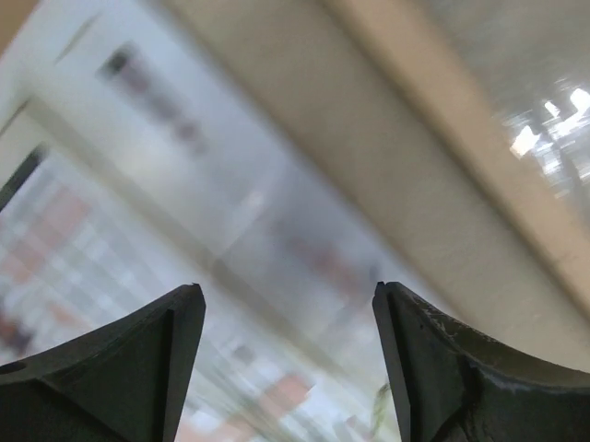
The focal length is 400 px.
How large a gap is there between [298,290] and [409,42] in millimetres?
101

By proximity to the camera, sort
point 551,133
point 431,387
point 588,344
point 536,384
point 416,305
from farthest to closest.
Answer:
point 588,344 → point 551,133 → point 416,305 → point 431,387 → point 536,384

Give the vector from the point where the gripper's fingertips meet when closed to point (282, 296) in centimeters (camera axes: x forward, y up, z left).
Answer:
(1.6, -0.5, 0.4)

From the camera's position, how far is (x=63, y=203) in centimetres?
15.7

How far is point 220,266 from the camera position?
16.2cm

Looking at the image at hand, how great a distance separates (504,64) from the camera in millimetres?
131

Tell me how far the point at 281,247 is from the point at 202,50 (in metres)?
0.076

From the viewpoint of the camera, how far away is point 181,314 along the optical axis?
0.126 metres

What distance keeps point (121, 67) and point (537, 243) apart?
16.8 cm

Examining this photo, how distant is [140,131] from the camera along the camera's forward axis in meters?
0.145

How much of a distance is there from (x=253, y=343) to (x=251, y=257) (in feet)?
0.135

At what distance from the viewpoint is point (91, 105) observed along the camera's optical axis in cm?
14.4

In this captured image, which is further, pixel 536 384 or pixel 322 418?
pixel 322 418

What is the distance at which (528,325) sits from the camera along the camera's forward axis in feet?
0.535

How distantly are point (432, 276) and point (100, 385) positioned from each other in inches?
4.88

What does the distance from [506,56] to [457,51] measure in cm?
1.7

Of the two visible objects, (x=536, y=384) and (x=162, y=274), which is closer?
(x=536, y=384)

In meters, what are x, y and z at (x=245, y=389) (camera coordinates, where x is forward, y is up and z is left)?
(0.183, -0.078, 0.023)

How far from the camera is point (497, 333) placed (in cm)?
16.6

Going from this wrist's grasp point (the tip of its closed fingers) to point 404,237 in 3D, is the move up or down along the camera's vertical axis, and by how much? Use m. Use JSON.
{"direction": "up", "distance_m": 0.020}

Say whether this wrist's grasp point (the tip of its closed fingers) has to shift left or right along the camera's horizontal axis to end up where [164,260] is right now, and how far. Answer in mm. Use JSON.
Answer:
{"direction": "left", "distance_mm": 51}

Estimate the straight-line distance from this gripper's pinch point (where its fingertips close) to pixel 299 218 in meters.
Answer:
0.028

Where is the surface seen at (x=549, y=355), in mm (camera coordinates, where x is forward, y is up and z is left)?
(168, -60, -112)

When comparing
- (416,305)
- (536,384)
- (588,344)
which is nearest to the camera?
(536,384)

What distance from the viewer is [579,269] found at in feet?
0.503

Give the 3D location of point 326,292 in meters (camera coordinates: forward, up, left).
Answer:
(0.163, -0.029, -0.013)

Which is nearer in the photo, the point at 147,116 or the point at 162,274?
the point at 147,116
